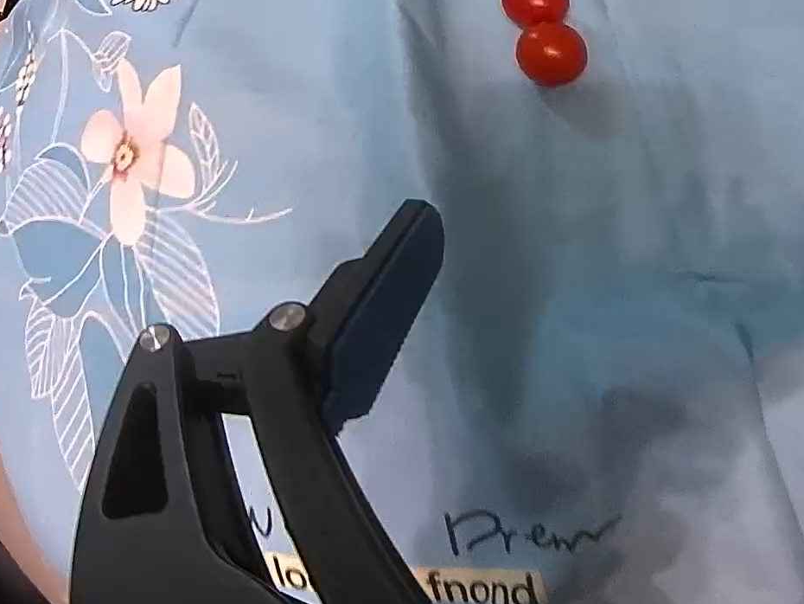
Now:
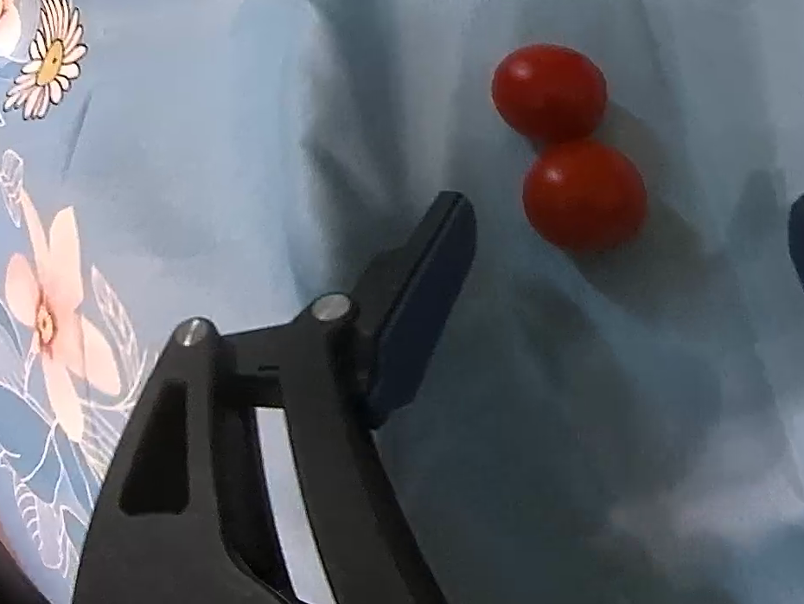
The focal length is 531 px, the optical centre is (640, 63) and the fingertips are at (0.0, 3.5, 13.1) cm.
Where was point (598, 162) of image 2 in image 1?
[560, 34]
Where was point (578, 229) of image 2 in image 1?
[546, 68]
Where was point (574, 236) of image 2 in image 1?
[543, 69]
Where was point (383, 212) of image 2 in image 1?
[434, 58]
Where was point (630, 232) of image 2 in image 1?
[577, 74]
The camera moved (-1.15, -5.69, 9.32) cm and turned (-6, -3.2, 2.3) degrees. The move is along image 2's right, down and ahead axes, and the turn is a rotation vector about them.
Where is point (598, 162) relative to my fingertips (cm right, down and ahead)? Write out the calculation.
Same point in image 1: (560, 34)
Lens distortion: small
Corrected for the turn = (560, 34) rotated by (6, 3.2, -2.3) degrees = (587, -19)
Parallax in y = -19 - 162 = -181 px
Pixels from centre = -19 - 63 = -82 px
Depth = (focal length * move down - pixels from centre * move ahead) / parallax = (531 * (-5.69) - (-82) * 9.32) / (-181) = (-3021.39 - (-764.24)) / (-181) = -2257.15 / (-181) = 12.5 cm
Right of the camera = (x - centre x) * depth / focal length = (598 - 640) * 12.5 / 531 = -1.0 cm
Down from the camera = (y - centre y) * depth / focal length = (162 - 63) * 12.5 / 531 = 2.3 cm
Offset = (right, down, depth) - fingertips = (-1.0, 2.3, 12.5) - (0.0, 3.5, 13.1) = (-1.0, -1.2, -0.6) cm
Between the fingers? maybe
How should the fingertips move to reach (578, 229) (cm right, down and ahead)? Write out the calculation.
Same point in image 1: (546, 68)
Lens distortion: small
Corrected for the turn = (546, 68) rotated by (6, 3.2, -2.3) degrees = (575, 16)
Parallax in y = 16 - 229 = -213 px
Pixels from centre = 16 - 63 = -47 px
Depth = (focal length * move down - pixels from centre * move ahead) / parallax = (531 * (-5.69) - (-47) * 9.32) / (-213) = (-3021.39 - (-438.04)) / (-213) = -2583.35 / (-213) = 12.1 cm
Right of the camera = (x - centre x) * depth / focal length = (578 - 640) * 12.1 / 531 = -1.4 cm
Down from the camera = (y - centre y) * depth / focal length = (229 - 63) * 12.1 / 531 = 3.8 cm
Offset = (right, down, depth) - fingertips = (-1.4, 3.8, 12.1) - (0.0, 3.5, 13.1) = (-1.4, 0.3, -1.0) cm
Between the fingers? yes
